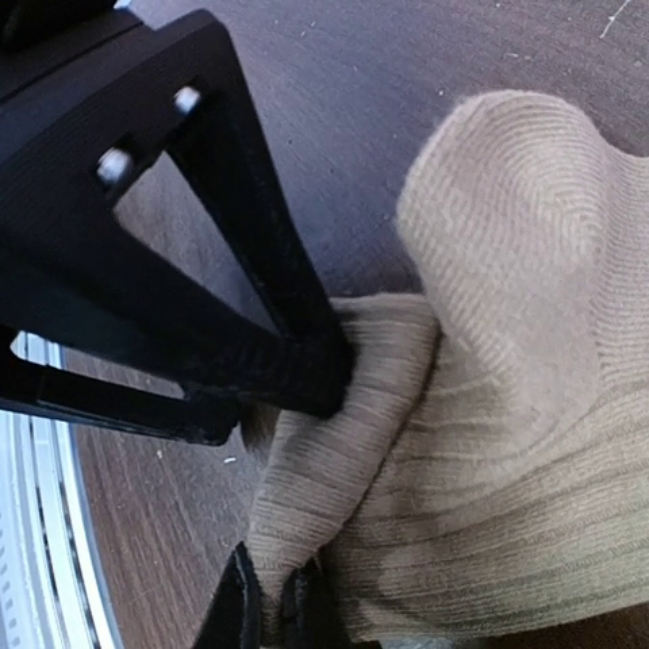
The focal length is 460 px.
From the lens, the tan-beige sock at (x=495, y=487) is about 0.070 metres away.
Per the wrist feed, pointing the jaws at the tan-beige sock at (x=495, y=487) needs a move up.
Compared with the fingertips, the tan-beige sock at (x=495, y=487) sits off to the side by 0.038 metres to the right.
